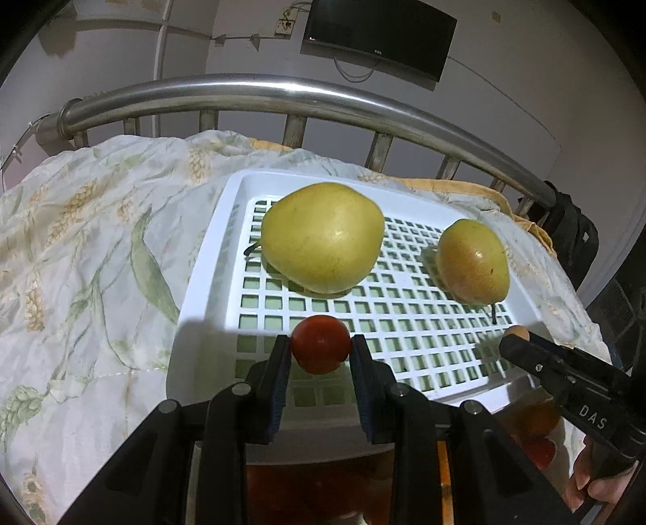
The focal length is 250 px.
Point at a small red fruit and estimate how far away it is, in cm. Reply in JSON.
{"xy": [320, 343], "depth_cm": 10.9}
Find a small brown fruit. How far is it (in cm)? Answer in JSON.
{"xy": [516, 332], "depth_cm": 13.9}
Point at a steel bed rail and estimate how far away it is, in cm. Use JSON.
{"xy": [259, 91], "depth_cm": 26.1}
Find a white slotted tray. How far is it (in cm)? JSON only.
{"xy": [209, 258], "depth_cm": 14.2}
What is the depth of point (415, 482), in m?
0.039
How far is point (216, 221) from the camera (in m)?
0.168
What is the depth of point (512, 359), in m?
0.129
